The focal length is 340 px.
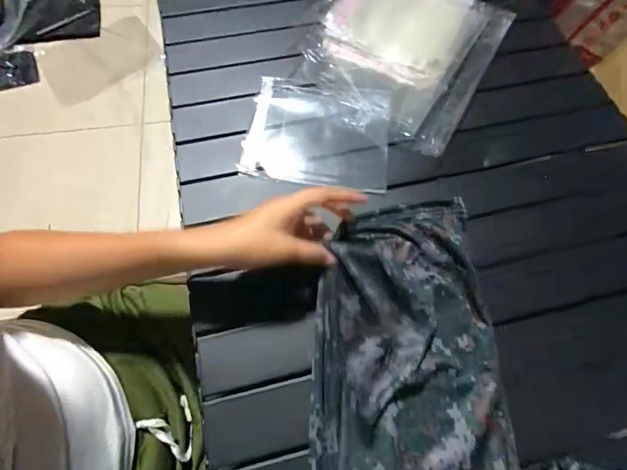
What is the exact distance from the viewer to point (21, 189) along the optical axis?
37.70 inches

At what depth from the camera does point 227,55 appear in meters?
0.47

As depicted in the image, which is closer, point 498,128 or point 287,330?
point 287,330

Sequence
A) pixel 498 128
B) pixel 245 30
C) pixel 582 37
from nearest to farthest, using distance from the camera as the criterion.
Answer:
pixel 498 128
pixel 245 30
pixel 582 37

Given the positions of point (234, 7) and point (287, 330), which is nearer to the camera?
point (287, 330)

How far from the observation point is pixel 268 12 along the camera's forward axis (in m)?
0.51

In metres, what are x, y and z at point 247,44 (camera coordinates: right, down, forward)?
(-0.097, -0.280, 0.486)

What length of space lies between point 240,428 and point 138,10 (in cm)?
135.0

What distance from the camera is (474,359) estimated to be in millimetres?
348

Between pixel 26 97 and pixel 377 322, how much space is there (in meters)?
1.20

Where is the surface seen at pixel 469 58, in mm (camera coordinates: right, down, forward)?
(215, -246, 469)

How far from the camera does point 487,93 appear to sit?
44.9cm

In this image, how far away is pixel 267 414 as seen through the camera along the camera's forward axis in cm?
32.5

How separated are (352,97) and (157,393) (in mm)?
430

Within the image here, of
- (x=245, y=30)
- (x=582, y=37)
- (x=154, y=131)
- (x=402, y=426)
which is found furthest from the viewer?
(x=154, y=131)

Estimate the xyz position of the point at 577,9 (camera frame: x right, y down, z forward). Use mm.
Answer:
(514, -441, 661)

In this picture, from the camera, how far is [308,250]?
310mm

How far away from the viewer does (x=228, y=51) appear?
46.9cm

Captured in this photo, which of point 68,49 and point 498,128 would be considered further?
point 68,49

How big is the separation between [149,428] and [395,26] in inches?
22.78

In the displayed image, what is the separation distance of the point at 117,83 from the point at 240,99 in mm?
765

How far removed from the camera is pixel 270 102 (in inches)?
17.16

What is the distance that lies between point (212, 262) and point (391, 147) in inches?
10.52
